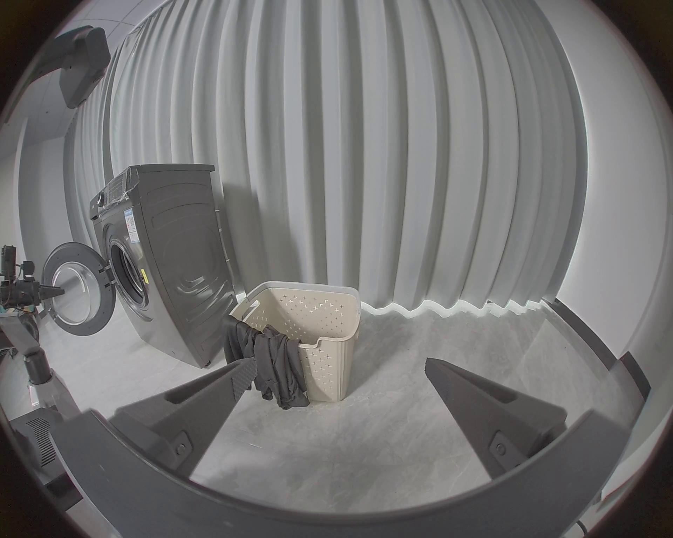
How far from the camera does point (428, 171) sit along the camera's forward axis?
0.712 metres

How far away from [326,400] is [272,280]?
2.312ft

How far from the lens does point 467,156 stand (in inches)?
26.10

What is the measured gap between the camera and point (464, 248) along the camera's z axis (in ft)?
2.732

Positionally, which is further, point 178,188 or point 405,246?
point 405,246

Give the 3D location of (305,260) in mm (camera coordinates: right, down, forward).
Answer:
(-172, -42, 976)

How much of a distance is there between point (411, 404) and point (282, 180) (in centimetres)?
114.0

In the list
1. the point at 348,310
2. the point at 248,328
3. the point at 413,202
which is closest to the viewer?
the point at 248,328

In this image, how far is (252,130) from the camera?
707 millimetres

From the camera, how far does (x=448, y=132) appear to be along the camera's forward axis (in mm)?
663

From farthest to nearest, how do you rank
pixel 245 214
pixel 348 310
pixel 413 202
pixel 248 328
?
pixel 245 214 > pixel 413 202 > pixel 348 310 > pixel 248 328

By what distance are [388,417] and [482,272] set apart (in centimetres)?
92.2

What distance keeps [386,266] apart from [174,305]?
961mm

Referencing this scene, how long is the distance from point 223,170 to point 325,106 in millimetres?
599

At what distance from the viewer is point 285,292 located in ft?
2.223

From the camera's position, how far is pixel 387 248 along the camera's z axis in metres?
0.895

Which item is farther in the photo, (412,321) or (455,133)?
(412,321)

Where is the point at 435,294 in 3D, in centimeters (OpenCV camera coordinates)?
(60.1, 15.8, 102.3)

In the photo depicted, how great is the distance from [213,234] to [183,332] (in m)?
0.436

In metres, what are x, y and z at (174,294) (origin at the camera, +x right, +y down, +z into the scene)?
(-0.594, 0.095, 0.523)

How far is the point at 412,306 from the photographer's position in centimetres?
100.5

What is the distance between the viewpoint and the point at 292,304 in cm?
69.5

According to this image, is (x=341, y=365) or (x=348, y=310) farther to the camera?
(x=348, y=310)
